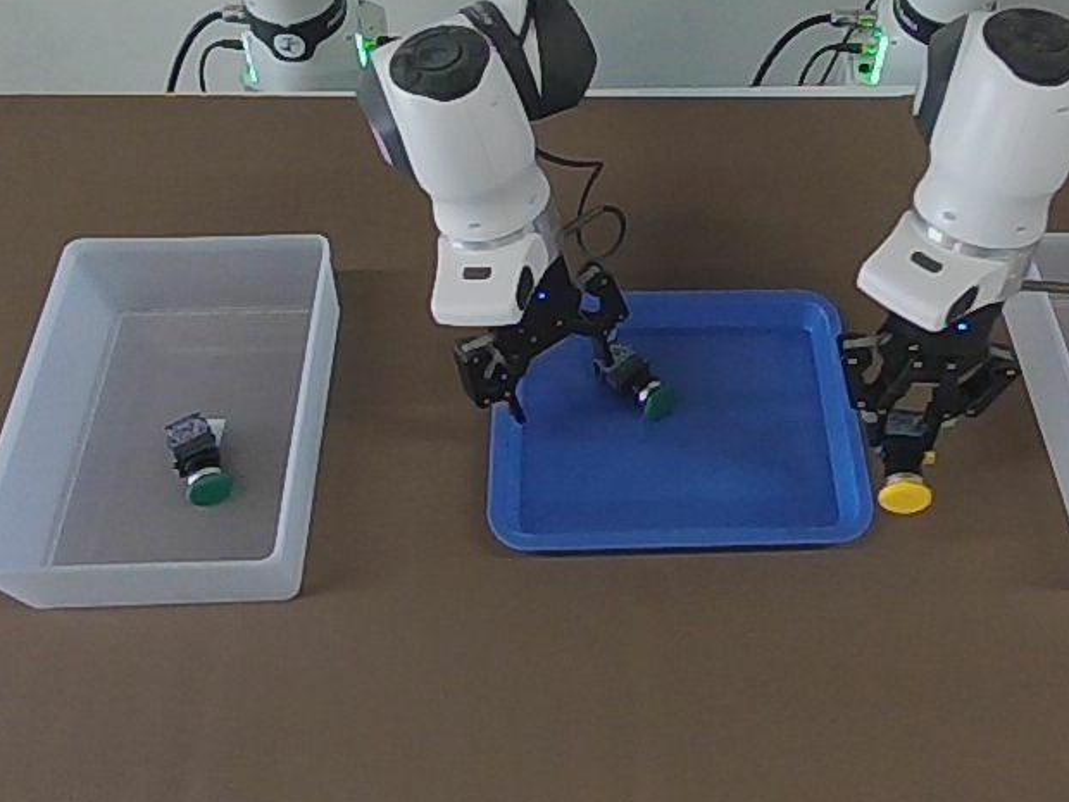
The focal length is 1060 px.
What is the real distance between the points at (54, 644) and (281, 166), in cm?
53.6
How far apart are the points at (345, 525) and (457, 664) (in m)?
0.162
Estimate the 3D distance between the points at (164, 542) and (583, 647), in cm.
37.2
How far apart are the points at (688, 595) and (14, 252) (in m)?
0.769
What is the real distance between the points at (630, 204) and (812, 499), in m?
0.384
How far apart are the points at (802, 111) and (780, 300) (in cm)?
29.8
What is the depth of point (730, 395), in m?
1.007
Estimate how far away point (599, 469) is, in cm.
96.1
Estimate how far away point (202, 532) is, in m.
0.917
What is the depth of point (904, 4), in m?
1.320
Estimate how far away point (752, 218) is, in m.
1.140
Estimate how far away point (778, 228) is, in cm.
113.5
